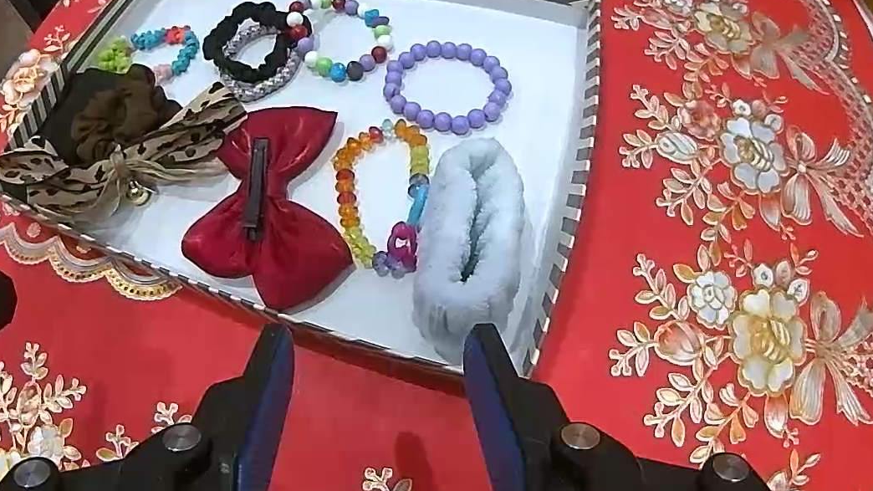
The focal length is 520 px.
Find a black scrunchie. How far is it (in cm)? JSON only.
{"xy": [265, 12], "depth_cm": 31.0}
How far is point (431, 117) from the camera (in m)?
0.26
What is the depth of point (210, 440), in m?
0.08
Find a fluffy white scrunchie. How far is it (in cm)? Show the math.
Location: (470, 235)
Edges: (418, 245), (520, 255)
Size in pixels = √((520 − 418)² + (255 − 245)²) = 102 px
True size ≈ 3.8 cm
Depth = focal length × true size ÷ size in pixels = 520 × 3.8 ÷ 102 = 19.4 cm
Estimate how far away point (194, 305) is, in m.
0.24
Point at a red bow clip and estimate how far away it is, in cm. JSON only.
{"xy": [261, 235], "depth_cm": 23.7}
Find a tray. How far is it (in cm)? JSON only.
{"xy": [530, 16], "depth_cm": 29.5}
